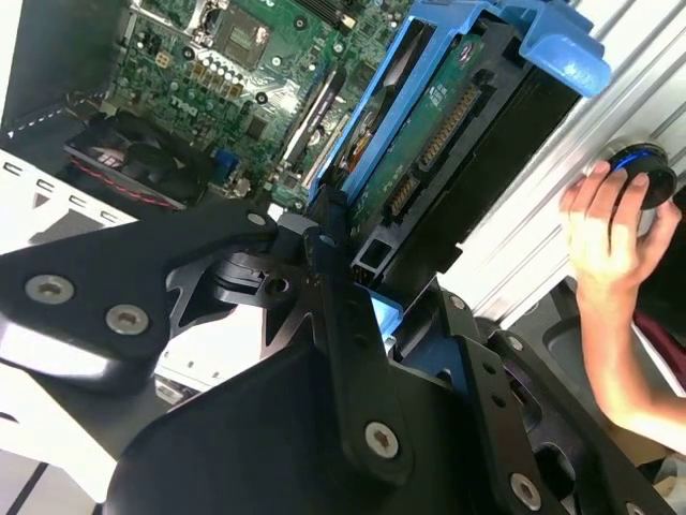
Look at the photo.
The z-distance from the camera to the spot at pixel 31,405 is 0.063 metres.
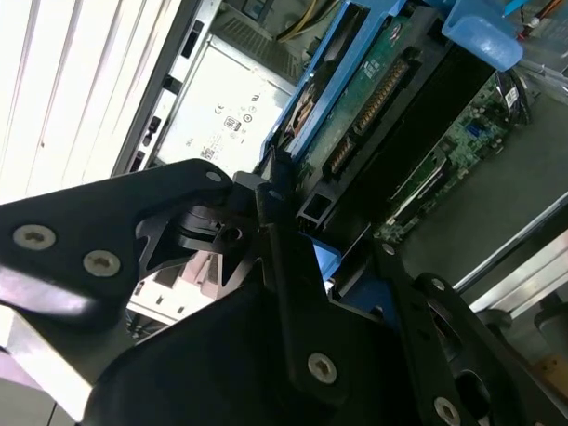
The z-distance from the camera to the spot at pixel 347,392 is 0.064 metres.
